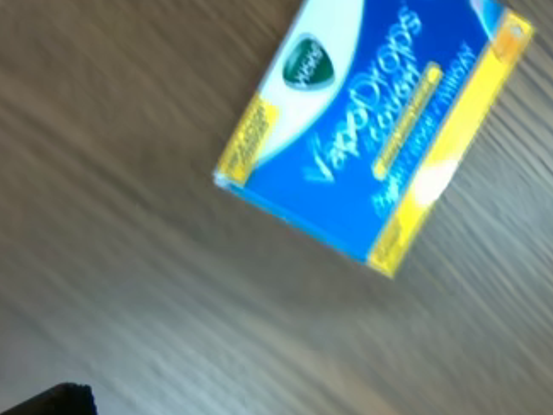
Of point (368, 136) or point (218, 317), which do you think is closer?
point (368, 136)

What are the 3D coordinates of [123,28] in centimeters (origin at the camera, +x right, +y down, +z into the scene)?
(-6.3, -7.5, 24.5)

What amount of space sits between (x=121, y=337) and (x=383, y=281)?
12.2 cm

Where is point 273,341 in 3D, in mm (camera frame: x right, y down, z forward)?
(-1, 61, 254)

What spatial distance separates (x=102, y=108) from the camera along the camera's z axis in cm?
25.0

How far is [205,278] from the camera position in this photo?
254 millimetres

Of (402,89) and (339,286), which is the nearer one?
(402,89)

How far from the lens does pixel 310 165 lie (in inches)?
8.44

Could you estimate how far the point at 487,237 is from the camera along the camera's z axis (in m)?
0.235

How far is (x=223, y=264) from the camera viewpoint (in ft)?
0.827

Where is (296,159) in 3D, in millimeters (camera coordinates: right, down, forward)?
(8, -19, 215)

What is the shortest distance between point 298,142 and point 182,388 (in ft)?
0.425

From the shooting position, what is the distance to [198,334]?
0.257 m

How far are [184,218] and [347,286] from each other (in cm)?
7.8

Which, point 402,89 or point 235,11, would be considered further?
point 235,11

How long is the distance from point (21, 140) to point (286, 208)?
0.123 m

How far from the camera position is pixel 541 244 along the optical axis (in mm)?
233

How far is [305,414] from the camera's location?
0.841ft

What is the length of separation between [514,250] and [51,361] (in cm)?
21.7

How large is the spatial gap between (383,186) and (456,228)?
4.9 centimetres

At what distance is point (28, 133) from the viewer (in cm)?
25.5
